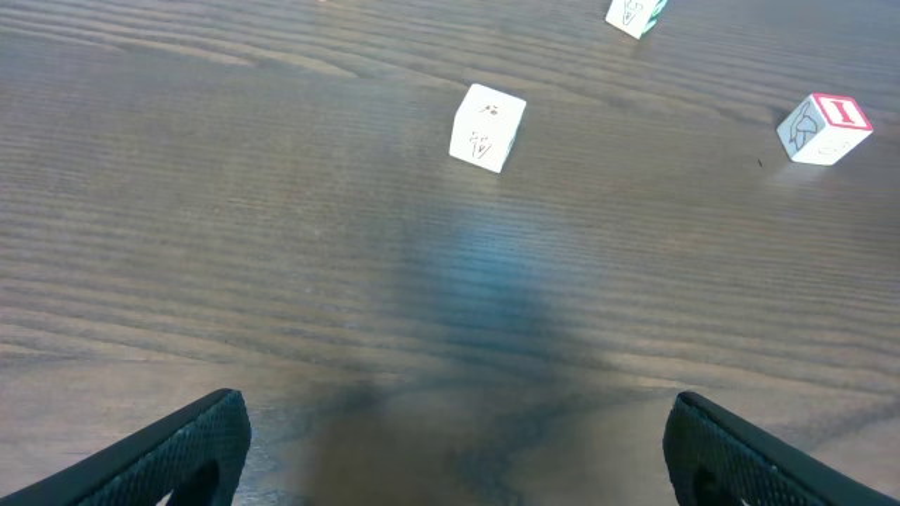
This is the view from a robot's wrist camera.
I need to center on the cube located at x=826, y=125. Shift left or right? Format: JSON
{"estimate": "right"}
In the tool frame, what's the up/down move from the current aim to the cube located at x=826, y=125? Give it in centimeters. Format: JSON Positive means up.
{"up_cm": 2.3}
How far in front of the tool tip does the cube located at x=826, y=125 sit along the tool axis, ignoring sideways offset? Give it in centimeters. Format: JSON
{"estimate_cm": 20.3}
